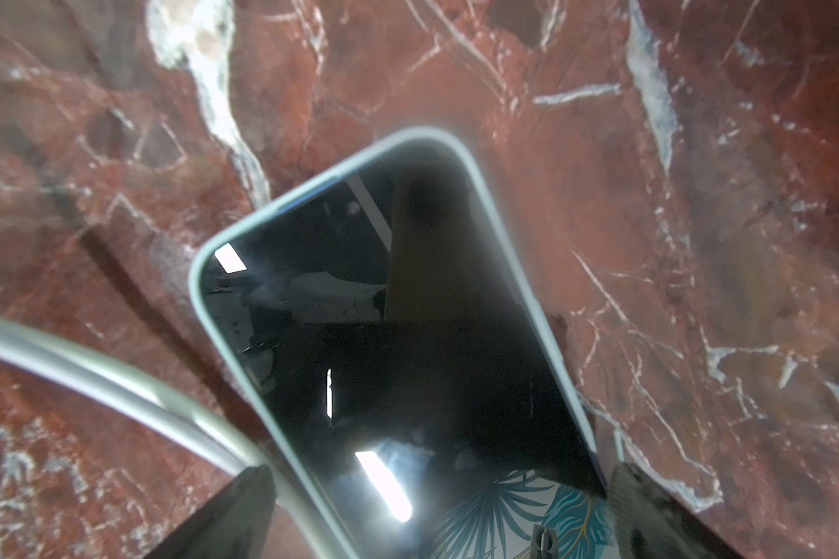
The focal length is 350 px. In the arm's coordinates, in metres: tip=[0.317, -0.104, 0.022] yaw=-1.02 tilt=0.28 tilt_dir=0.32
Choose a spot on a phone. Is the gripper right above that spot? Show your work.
Phone: at (398, 336)
Spot straight below the gripper: (436, 455)
Offset right in the picture ≈ -0.010 m
Offset up in the picture ≈ 0.035 m
Picture right, in the arm's axes = (cos(yaw), sin(yaw)) = (cos(-1.02), sin(-1.02)) = (0.523, -0.852)
Picture up, in the arm's axes = (-sin(yaw), cos(yaw)) = (0.852, 0.523)
Move = offset right × picture right + offset up × picture up = -0.010 × (0.523, -0.852) + 0.035 × (0.852, 0.523) = (0.025, 0.027) m
Goal = tip + move = (0.317, -0.104) + (0.025, 0.027) = (0.342, -0.077) m
Distance to move = √(0.025² + 0.027²) = 0.037 m
Lined up (within 0.02 m)? 0.037 ≥ 0.02, so no
